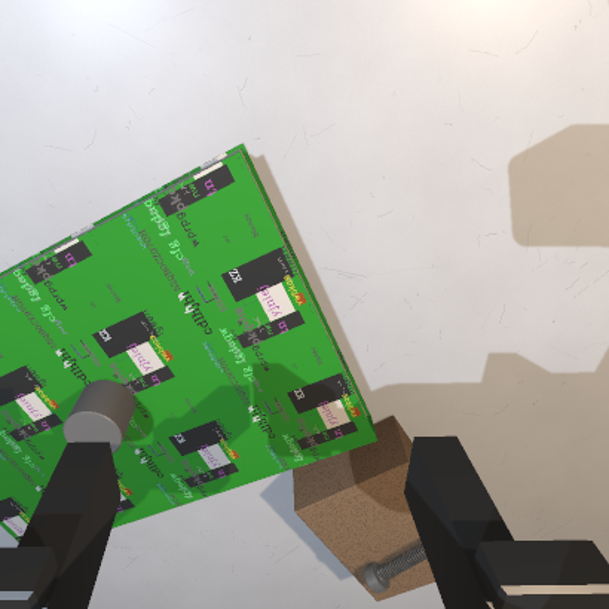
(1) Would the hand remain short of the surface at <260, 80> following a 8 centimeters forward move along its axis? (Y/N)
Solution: Y
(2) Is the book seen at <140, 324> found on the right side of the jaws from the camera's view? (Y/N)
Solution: N
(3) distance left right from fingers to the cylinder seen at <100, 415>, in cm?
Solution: Left by 7.2 centimeters
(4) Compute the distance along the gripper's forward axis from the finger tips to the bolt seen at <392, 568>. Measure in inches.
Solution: 3.1 inches
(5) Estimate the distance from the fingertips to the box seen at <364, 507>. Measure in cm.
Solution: 15.3 centimeters
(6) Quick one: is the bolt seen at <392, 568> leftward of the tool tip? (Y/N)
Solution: N
